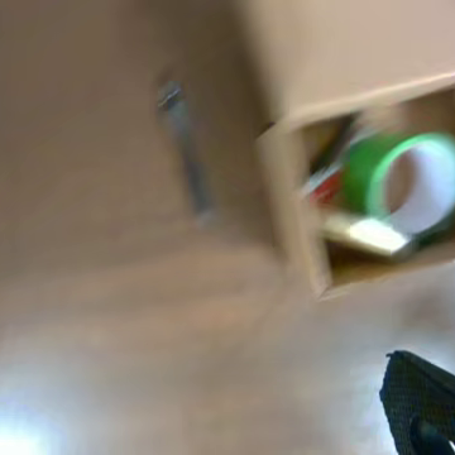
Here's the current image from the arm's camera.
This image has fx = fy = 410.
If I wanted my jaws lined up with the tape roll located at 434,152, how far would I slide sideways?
21.1 centimetres to the right
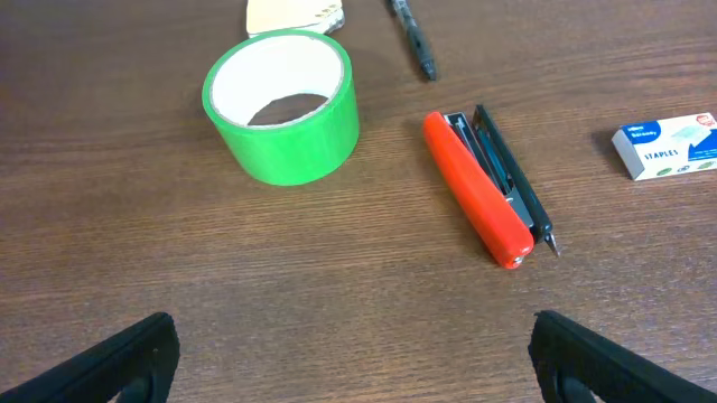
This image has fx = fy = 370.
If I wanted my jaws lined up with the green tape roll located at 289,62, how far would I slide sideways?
4.8 centimetres to the left
